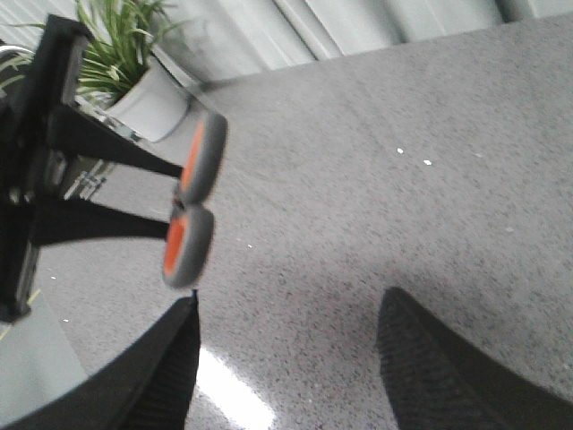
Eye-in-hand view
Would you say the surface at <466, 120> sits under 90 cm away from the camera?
Yep
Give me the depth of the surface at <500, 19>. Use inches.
21.5 in
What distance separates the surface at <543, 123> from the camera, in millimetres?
401 mm
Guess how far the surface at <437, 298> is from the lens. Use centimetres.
35.6 cm
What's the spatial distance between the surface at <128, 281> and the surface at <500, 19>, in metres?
0.657 m
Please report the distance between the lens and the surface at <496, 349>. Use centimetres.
30.5 cm
